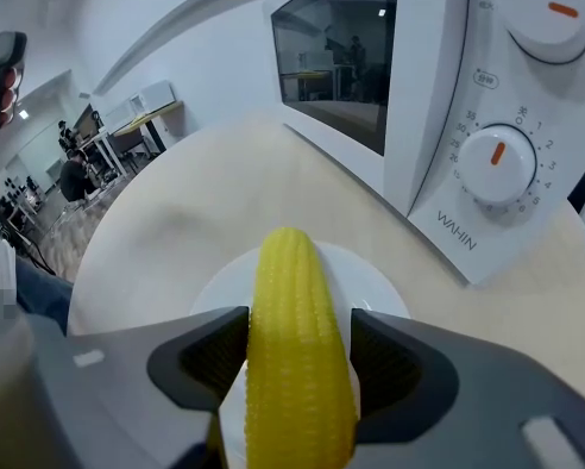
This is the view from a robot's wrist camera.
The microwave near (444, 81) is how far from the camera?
about 5.5 cm
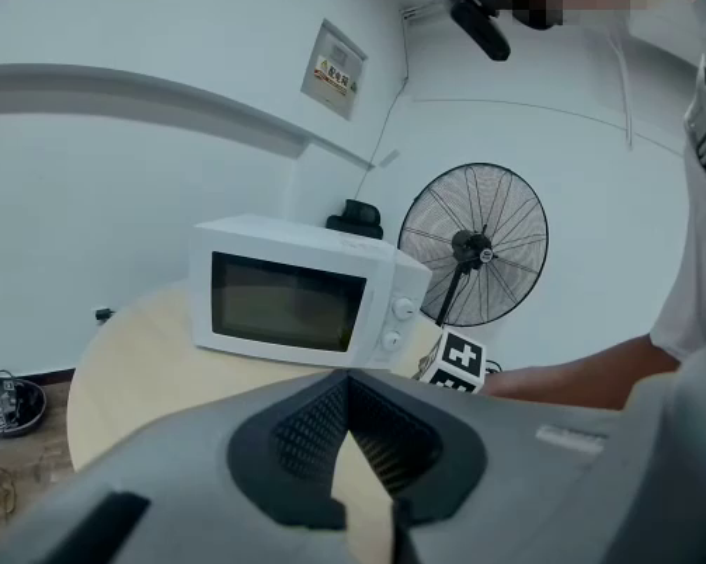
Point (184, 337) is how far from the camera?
about 38.4 cm
